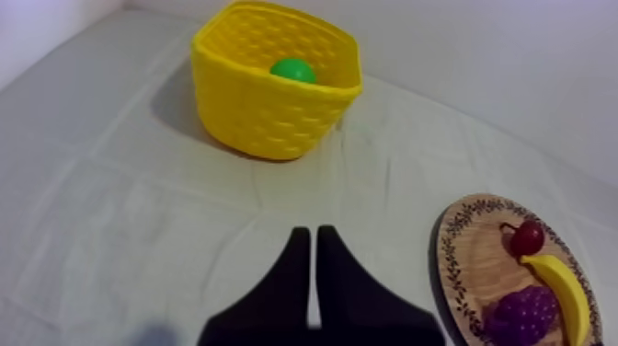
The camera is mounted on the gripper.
<question>Is the surface at (273, 61) nearer the camera than the surface at (215, 277), or is it the reverse?</question>
<answer>the surface at (215, 277)</answer>
<question>Is the surface at (353, 157) nearer the camera than the surface at (220, 281), or is it the reverse?</question>
<answer>the surface at (220, 281)</answer>
<question>Is the surface at (163, 319) nearer the camera than the surface at (186, 103), or is it the reverse?</question>
<answer>the surface at (163, 319)</answer>
<question>What's the depth to the surface at (379, 227)? Round it. Don't use digits.</question>
<answer>forty centimetres</answer>
